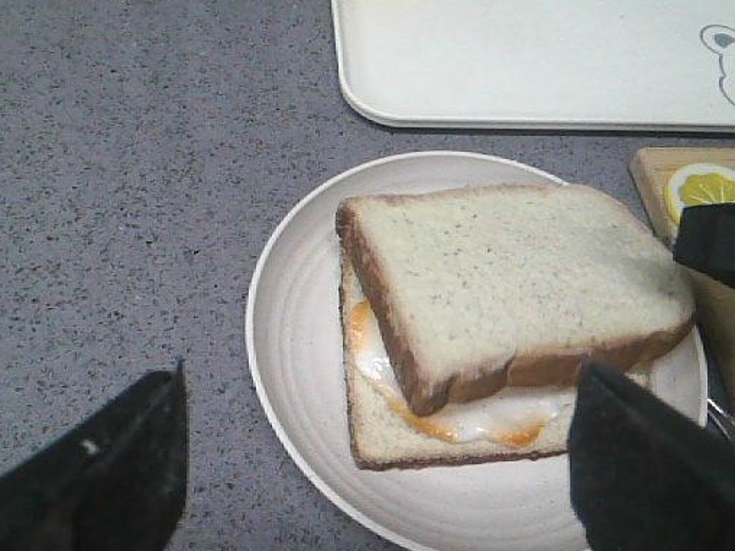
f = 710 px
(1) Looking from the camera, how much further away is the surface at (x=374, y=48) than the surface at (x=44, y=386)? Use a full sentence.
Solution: In this image, the surface at (x=374, y=48) is behind the surface at (x=44, y=386) by roughly 6 inches.
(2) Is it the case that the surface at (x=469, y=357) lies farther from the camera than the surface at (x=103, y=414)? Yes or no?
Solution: yes
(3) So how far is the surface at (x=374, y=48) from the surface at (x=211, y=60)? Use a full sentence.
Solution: distance from the surface at (x=374, y=48) to the surface at (x=211, y=60) is roughly 4 inches
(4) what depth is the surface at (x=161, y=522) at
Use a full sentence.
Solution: In camera coordinates, the surface at (x=161, y=522) has a depth of 4 inches.
